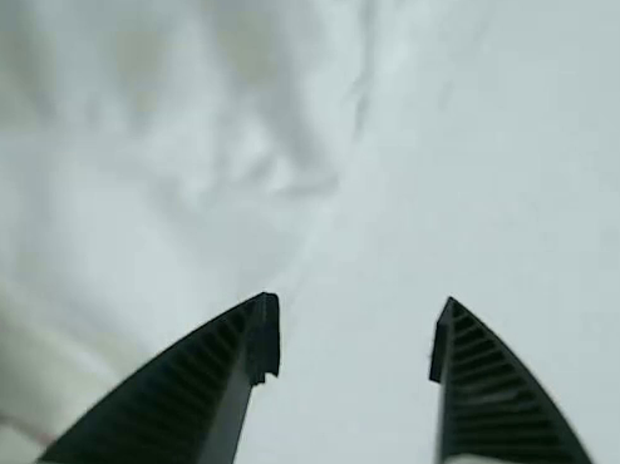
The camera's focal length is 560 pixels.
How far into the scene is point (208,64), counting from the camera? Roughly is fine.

~218 millimetres

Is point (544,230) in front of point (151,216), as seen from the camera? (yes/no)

no

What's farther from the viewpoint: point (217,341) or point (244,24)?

point (244,24)

